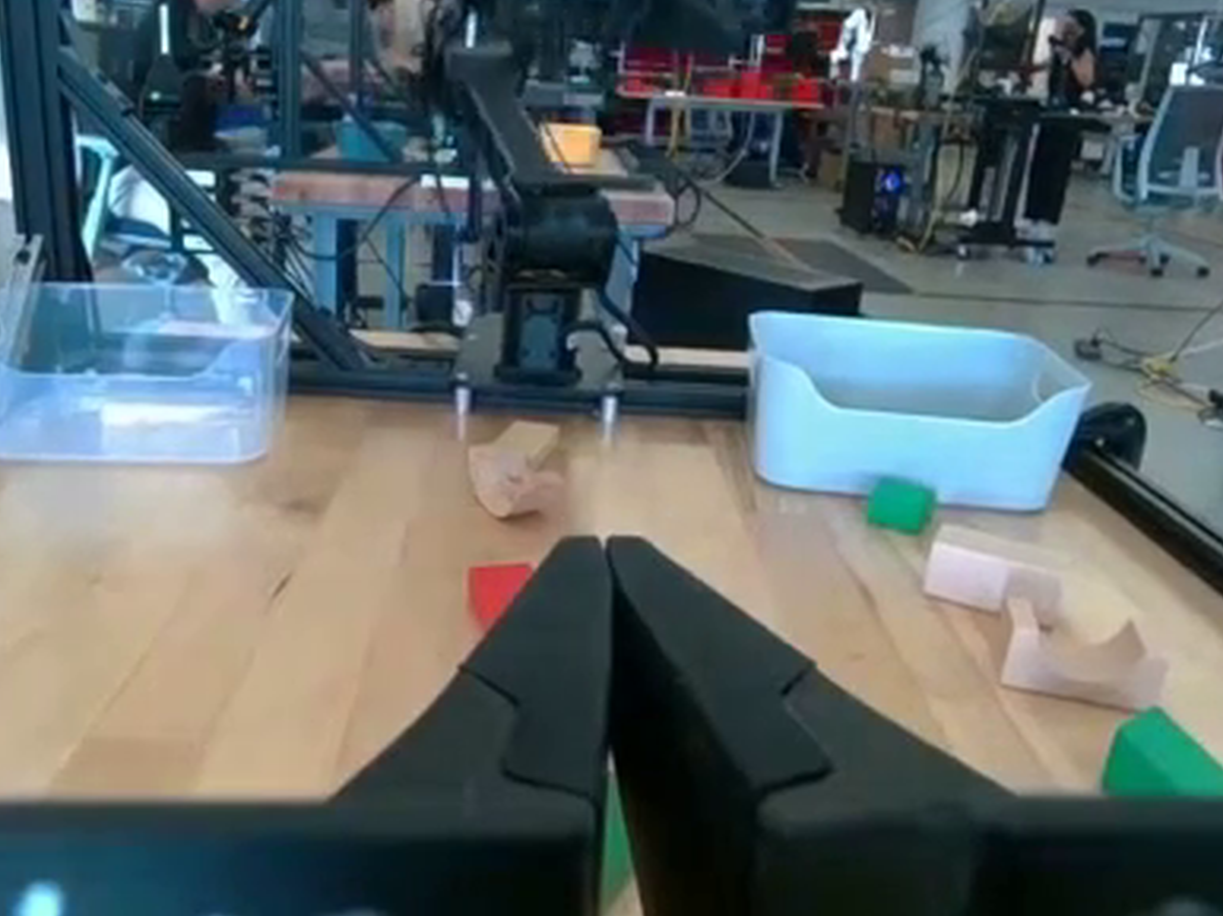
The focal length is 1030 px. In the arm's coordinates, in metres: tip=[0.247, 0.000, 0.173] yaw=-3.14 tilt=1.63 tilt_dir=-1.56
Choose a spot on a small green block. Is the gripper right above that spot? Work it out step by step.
Small green block: pixel (1158, 765)
Spot straight below the gripper: below the image
Offset right in the image ≈ 0.232 m
Offset up in the image ≈ 0.217 m
Image right, in the arm's axes = (cos(yaw), sin(yaw)) = (cos(-3.14), sin(-3.14)) = (-1.000, -0.002)
Image up, in the arm's axes = (-sin(yaw), cos(yaw)) = (0.002, -1.000)
Move = offset right * image right + offset up * image up = 0.232 * (-1.000, -0.002) + 0.217 * (0.002, -1.000) = (-0.232, -0.217) m
Goal = tip + move = (0.247, 0.000) + (-0.232, -0.217) = (0.015, -0.217) m
Distance to move = sqrt((-0.232)^2 + (-0.217)^2) = 0.318 m
Lined up (within 0.02 m)? 0.318 >= 0.02, so no
